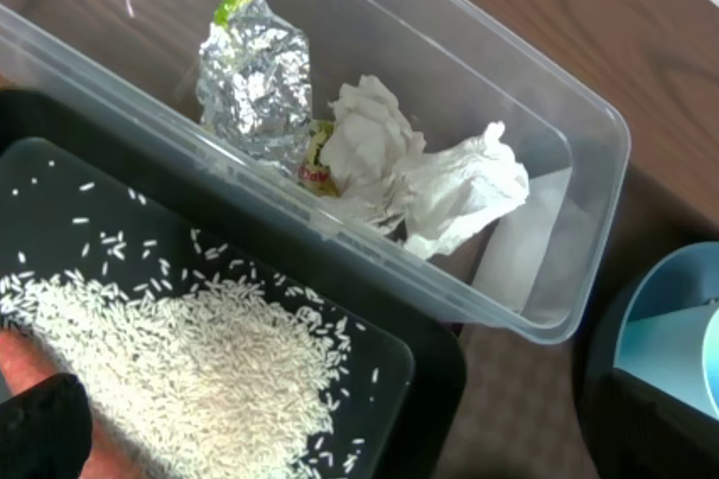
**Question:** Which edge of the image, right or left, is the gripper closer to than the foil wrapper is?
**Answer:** right

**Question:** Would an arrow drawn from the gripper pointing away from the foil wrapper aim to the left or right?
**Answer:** right

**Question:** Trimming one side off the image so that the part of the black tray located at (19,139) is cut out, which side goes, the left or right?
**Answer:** left

